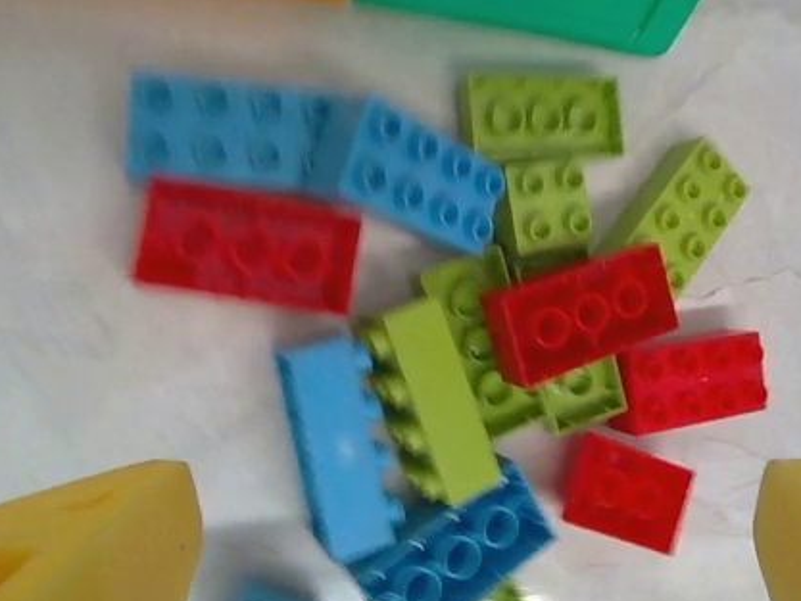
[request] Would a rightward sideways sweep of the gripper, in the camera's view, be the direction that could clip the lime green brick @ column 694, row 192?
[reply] Yes.
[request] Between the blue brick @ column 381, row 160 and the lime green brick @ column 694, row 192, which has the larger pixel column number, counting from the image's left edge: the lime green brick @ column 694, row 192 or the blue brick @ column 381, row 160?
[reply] The lime green brick.
